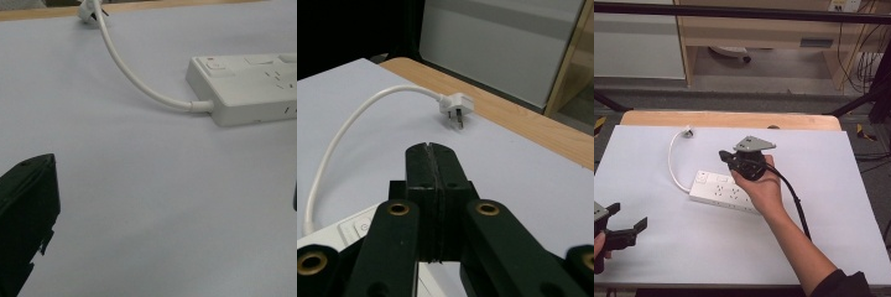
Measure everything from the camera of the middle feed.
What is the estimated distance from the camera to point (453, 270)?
0.21 m

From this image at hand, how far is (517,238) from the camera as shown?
0.205 ft

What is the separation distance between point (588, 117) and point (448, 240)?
65.42 inches

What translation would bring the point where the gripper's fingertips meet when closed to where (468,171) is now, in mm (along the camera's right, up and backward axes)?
(32, -18, -181)

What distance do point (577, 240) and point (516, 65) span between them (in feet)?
4.32

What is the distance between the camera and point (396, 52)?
1312 millimetres

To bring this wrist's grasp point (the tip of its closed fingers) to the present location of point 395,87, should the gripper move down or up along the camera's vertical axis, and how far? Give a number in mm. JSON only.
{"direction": "up", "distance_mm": 71}

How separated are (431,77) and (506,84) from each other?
1097mm

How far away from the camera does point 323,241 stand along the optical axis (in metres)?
0.19

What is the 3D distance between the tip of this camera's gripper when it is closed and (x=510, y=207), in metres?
0.17

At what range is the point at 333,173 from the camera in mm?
271

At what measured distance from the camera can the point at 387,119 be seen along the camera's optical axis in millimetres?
355

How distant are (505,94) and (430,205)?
1.54m

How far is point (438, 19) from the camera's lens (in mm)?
1564

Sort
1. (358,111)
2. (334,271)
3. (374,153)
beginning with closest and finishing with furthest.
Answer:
(334,271) < (358,111) < (374,153)

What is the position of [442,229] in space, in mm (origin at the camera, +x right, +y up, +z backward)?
(-1, -23, -78)

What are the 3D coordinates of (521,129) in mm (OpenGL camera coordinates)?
(104, 27, -394)

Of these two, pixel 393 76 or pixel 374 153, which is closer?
pixel 374 153

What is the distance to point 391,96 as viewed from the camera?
1.321 ft

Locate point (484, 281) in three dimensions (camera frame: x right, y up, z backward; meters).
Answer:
(0.009, -0.031, -0.065)

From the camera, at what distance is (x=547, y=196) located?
0.28 metres

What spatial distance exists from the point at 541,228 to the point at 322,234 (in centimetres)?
18.4

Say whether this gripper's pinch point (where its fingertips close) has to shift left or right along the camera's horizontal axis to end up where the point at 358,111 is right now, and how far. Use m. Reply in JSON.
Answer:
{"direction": "left", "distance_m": 0.080}

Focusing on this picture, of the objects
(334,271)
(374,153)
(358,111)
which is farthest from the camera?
(374,153)

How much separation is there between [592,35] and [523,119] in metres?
1.02

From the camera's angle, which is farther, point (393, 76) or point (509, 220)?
point (393, 76)

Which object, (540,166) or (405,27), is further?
(405,27)
